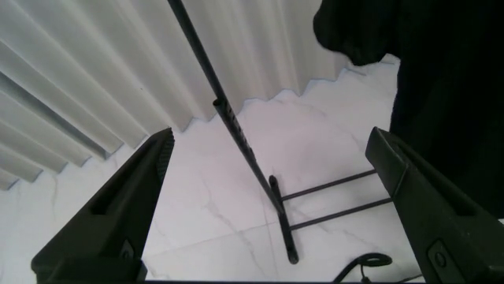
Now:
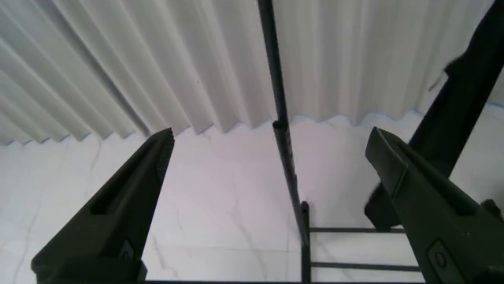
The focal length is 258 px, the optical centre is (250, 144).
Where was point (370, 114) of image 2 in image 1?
[310, 82]
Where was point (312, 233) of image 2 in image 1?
[285, 202]
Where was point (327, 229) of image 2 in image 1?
[297, 194]
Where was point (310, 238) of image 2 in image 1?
[284, 206]
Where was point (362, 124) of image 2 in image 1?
[306, 92]
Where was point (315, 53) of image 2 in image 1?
[245, 37]
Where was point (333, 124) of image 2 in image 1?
[281, 99]
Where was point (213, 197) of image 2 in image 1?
[186, 197]
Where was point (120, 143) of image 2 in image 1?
[78, 172]
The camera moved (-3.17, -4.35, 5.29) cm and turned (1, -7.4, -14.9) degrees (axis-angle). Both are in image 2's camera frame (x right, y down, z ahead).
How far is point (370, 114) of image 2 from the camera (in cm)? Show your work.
In image 1: (310, 82)
Lens distortion: small
Without the rotation = (310, 82) rotated by (-1, 7.4, 14.9) degrees = (360, 107)
Parallax in x = 360 − 370 = -10 px
Pixels from centre = 360 − 250 = 110 px
Depth = (focal length × move right − pixels from centre × move ahead) ÷ parallax = (258 × (-3.17) − 110 × 5.29) ÷ (-10) = (-817.86 − 581.9) ÷ (-10) = -1399.76 ÷ (-10) = 140.0 cm
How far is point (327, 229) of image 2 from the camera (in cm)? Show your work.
In image 1: (297, 194)
Lens distortion: small
Without the rotation = (297, 194) rotated by (-1, 7.4, 14.9) degrees = (317, 215)
Parallax in y = 215 − 229 = -14 px
Pixels from centre = 215 − 144 = 71 px
Depth = (focal length × move down − pixels from centre × move ahead) ÷ parallax = (258 × (-4.35) − 71 × 5.29) ÷ (-14) = (-1122.3 − 375.59) ÷ (-14) = -1497.89 ÷ (-14) = 107.0 cm
